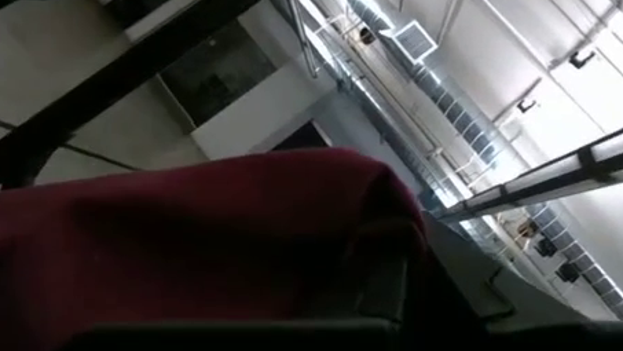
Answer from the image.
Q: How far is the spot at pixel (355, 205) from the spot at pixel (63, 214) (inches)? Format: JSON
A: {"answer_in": 2.9}
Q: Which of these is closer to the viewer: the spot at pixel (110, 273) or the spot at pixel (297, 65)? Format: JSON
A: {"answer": "spot at pixel (110, 273)"}
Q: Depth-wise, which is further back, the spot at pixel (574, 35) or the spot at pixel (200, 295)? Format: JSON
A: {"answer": "spot at pixel (574, 35)"}
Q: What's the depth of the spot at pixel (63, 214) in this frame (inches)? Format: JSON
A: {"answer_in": 4.6}
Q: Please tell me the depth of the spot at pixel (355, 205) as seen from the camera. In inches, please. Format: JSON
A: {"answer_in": 3.9}
